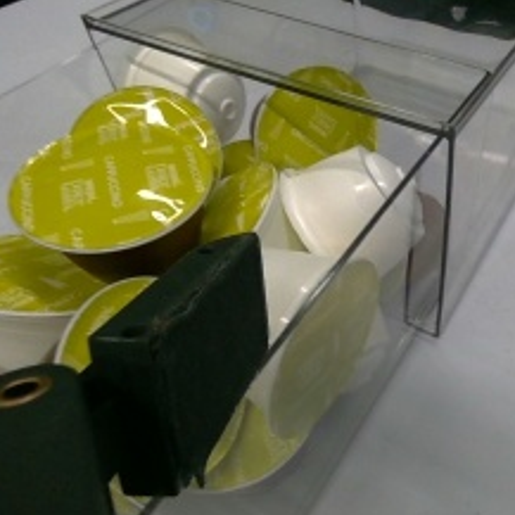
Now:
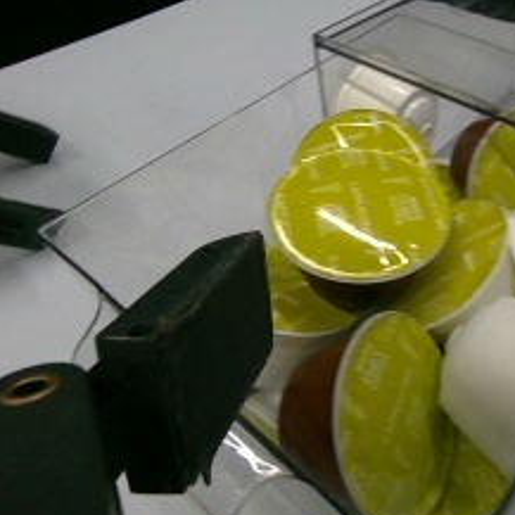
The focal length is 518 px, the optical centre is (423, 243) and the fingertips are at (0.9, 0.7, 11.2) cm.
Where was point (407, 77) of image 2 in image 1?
[186, 53]
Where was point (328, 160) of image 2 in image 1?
[86, 138]
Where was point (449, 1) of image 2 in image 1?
out of view
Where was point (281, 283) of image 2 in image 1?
[49, 269]
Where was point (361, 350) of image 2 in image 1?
[95, 315]
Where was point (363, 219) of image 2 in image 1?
[114, 191]
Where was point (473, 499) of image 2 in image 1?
[266, 454]
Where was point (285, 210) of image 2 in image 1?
[29, 190]
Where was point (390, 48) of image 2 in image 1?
[180, 27]
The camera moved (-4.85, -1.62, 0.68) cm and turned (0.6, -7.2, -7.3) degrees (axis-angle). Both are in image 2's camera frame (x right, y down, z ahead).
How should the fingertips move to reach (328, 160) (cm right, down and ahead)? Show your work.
Match in image 1: (86, 138)
Lens distortion: small
Corrected for the turn = (86, 138) rotated by (-0.6, 7.2, 7.3) degrees = (187, 115)
Parallax in x = 187 − 328 = -141 px
Pixels from centre = 187 − 423 = -236 px
Depth = (focal length × move right − pixels from centre × move ahead) ÷ parallax = (518 × (-4.85) − (-236) × 0.68) ÷ (-141) = (-2512.3 − (-160.48)) ÷ (-141) = -2351.82 ÷ (-141) = 16.7 cm
Right of the camera = (x − centre x) × depth ÷ focal length = (328 − 423) × 16.7 ÷ 518 = -3.1 cm
Down from the camera = (y − centre y) × depth ÷ focal length = (160 − 243) × 16.7 ÷ 518 = -2.7 cm
From the fingertips = (right, down, depth) − fingertips = (-3.1, -2.7, 16.7) − (0.9, 0.7, 11.2) = (-4.0, -3.4, 5.5) cm
Between the fingers? no
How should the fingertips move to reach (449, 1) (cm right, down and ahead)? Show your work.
Match in image 1: out of view, so can't triangulate
Estimated depth ≈ 25.6 cm
Right of the camera = (x − centre x) × depth ÷ focal length = (449 − 423) × 25.6 ÷ 518 = 1.3 cm
Down from the camera = (y − centre y) × depth ÷ focal length = (1 − 243) × 25.6 ÷ 518 = -12.0 cm
From the fingertips = (right, down, depth) − fingertips = (1.3, -12.0, 25.6) − (0.9, 0.7, 11.2) = (0.4, -12.7, 14.4) cm
Between the fingers? no
